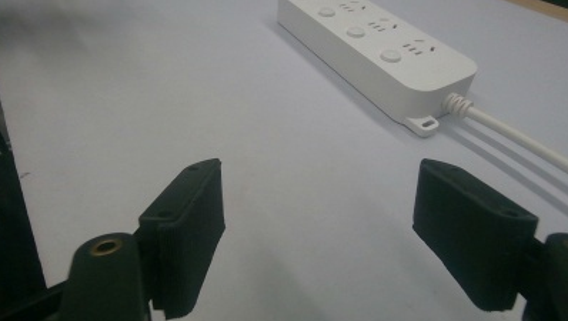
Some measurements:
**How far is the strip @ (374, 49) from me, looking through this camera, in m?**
Its depth is about 0.234 metres.

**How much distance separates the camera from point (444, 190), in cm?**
The depth is 8.5 centimetres.

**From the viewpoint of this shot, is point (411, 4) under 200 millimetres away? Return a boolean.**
False

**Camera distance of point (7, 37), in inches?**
I'd estimate 11.8 inches.

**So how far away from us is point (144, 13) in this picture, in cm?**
34.3 centimetres, roughly.

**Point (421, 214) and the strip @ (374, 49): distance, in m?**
The distance is about 0.173 metres.

